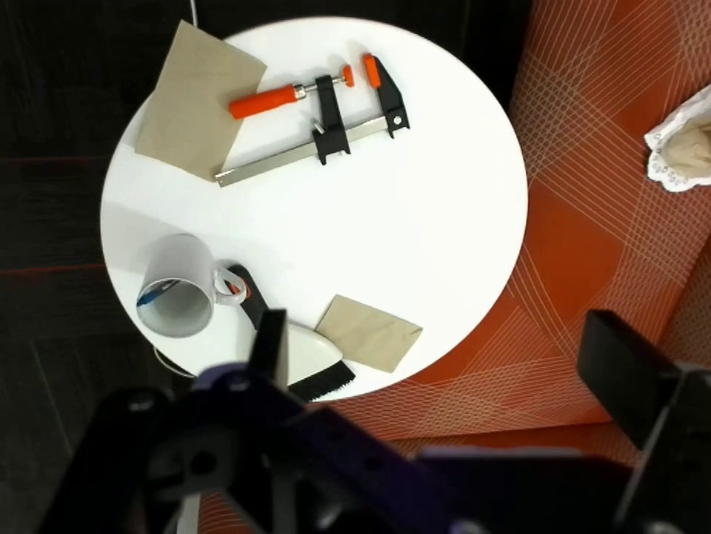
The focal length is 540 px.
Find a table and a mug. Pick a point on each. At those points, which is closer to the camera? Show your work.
Table: pixel (421, 236), depth: about 79.9 cm
Mug: pixel (179, 256), depth: about 67.9 cm
Depths: 67.9 < 79.9
Answer: mug
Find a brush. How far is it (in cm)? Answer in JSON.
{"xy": [312, 353], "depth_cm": 84.0}
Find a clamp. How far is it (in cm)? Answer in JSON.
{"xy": [332, 122], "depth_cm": 67.1}
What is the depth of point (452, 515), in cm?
7.2
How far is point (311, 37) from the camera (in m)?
0.629
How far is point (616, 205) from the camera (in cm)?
113.0
